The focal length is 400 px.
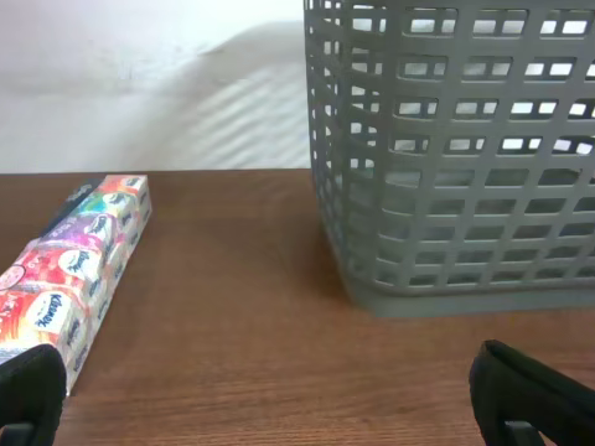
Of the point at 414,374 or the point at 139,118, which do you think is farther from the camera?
the point at 139,118

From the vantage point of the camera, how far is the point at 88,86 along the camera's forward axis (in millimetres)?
535

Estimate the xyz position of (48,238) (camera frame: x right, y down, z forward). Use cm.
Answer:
(-20.8, 1.3, 32.6)

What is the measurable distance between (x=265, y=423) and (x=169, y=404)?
6.8 cm

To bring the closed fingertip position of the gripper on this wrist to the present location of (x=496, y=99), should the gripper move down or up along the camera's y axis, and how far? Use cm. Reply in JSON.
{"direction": "up", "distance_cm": 10.4}

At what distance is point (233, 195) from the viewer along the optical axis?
54.6 centimetres

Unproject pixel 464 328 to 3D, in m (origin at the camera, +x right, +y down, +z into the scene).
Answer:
(0.142, 0.091, 0.350)

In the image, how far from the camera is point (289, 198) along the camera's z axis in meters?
0.541

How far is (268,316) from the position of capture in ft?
1.148

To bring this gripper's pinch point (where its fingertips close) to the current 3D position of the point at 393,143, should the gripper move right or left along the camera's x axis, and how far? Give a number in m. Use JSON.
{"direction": "right", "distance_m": 0.066}

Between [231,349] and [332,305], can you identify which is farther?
[332,305]

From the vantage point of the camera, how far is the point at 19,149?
1.858 ft

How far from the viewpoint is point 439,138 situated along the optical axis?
246 mm

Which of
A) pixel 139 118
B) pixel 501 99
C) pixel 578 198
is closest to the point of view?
pixel 501 99

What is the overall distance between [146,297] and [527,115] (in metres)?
0.329

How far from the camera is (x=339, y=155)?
30.6cm

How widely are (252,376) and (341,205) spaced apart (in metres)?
0.148

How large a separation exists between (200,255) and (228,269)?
40 millimetres

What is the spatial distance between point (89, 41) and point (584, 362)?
0.631 meters

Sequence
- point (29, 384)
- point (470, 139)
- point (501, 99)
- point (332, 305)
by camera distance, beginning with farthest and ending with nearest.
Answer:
point (332, 305)
point (470, 139)
point (501, 99)
point (29, 384)

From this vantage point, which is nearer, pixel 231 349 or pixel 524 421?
pixel 524 421

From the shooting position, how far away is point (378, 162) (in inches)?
10.63

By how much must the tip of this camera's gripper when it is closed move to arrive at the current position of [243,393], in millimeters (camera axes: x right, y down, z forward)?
(-33, 87, 188)

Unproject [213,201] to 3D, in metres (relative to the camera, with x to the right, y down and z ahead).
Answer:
(-0.110, -0.028, 0.526)

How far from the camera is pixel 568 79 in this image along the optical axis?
0.755 ft

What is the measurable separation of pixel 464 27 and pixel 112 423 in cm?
31.4

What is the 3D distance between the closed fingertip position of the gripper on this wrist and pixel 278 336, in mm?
244
